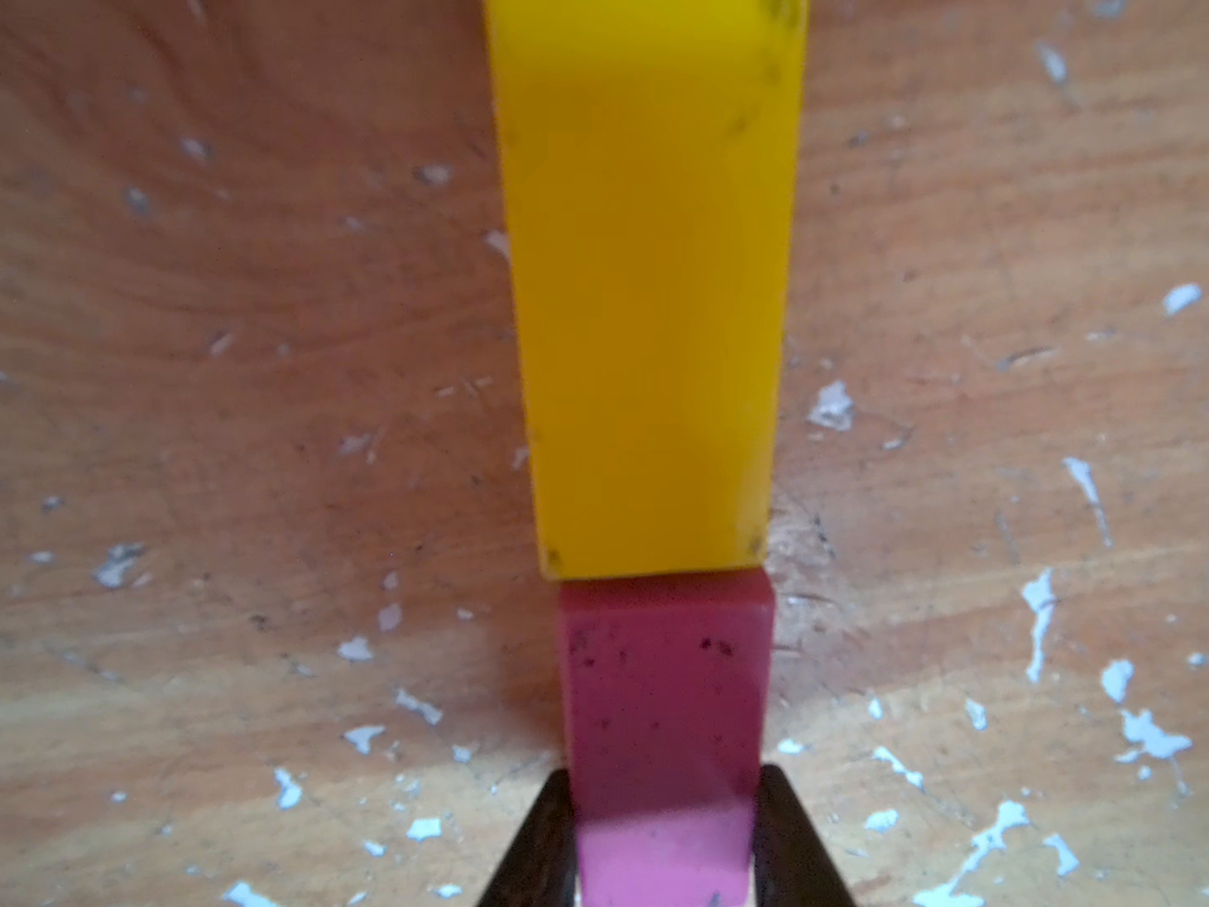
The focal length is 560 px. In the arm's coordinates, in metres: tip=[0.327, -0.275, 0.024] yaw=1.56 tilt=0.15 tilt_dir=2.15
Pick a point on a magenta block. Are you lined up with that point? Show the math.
Magenta block: pixel (664, 738)
Going straight down, the gripper lands at: (665, 794)
Offset right in the image ≈ -0.001 m
Offset up in the image ≈ 0.021 m
Image right, in the arm's axes = (cos(yaw), sin(yaw)) = (cos(1.56), sin(1.56)) = (0.011, 1.000)
Image up, in the arm's axes = (-sin(yaw), cos(yaw)) = (-1.000, 0.011)
Move = offset right · image right + offset up · image up = -0.001 · (0.011, 1.000) + 0.021 · (-1.000, 0.011) = (-0.021, -0.001) m
New position = tip + move = (0.327, -0.275) + (-0.021, -0.001) = (0.306, -0.276) m
Length of the move = √((-0.021)² + (-0.001)²) = 0.021 m
Lined up (within 0.02 m)? 0.021 ≥ 0.02, so no
